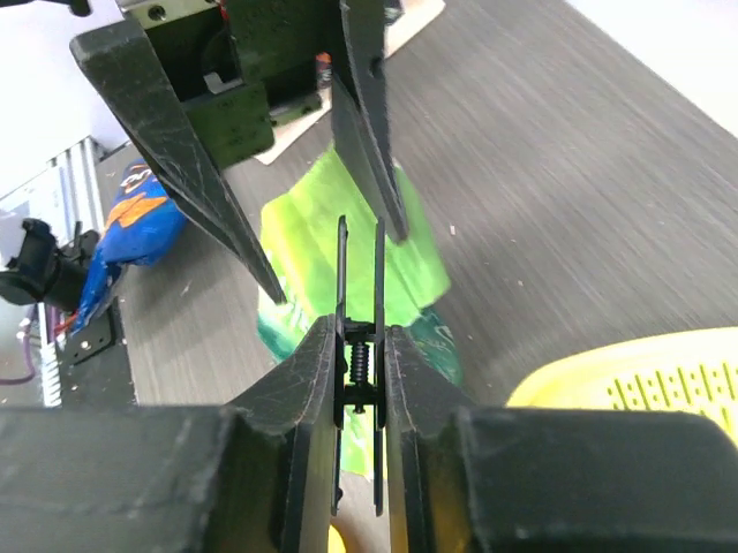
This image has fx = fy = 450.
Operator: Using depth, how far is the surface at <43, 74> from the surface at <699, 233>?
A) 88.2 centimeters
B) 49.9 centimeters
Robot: A
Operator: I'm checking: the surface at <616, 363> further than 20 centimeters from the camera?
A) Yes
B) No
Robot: A
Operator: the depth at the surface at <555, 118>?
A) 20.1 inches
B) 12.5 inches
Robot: A
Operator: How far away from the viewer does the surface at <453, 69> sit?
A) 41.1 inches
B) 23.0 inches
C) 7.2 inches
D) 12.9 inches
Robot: B
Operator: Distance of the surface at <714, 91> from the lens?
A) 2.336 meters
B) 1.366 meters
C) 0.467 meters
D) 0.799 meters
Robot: C
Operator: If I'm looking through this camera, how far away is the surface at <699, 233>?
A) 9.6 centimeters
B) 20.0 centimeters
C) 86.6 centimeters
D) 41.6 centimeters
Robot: D
